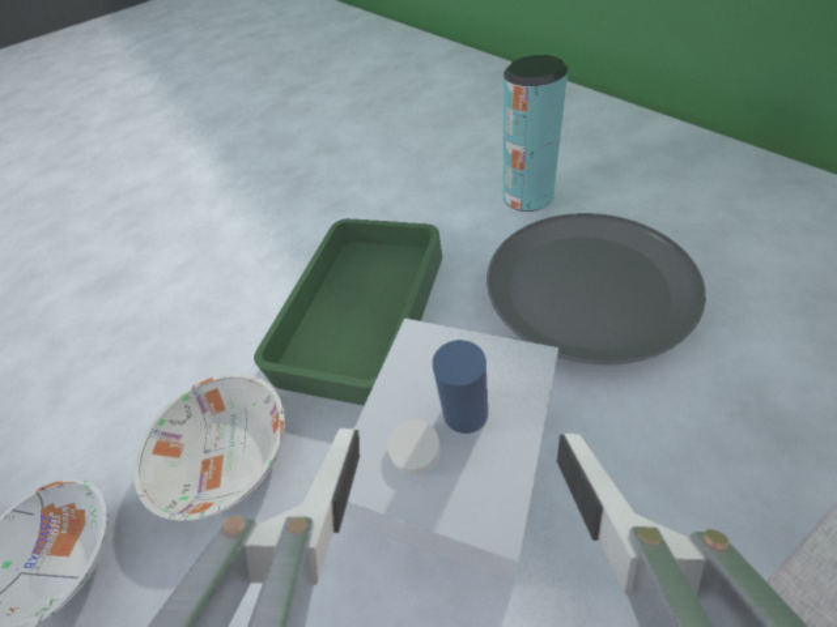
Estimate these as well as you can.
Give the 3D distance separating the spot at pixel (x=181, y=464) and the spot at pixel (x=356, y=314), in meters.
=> 0.176
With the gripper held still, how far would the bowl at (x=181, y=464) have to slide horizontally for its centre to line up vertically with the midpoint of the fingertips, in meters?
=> 0.188
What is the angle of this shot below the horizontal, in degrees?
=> 50
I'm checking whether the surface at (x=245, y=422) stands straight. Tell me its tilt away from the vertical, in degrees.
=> 90
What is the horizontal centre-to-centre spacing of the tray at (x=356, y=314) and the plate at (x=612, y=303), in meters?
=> 0.198
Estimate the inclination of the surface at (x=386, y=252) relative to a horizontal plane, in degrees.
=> 0
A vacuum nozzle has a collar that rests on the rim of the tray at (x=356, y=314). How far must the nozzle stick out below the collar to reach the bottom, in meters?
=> 0.026
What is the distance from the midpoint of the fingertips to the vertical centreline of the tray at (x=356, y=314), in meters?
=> 0.212
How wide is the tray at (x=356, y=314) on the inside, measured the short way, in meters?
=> 0.100
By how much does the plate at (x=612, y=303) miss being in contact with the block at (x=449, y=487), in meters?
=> 0.027
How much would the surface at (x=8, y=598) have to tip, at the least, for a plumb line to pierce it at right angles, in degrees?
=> 44
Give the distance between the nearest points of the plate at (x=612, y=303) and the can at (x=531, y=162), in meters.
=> 0.029
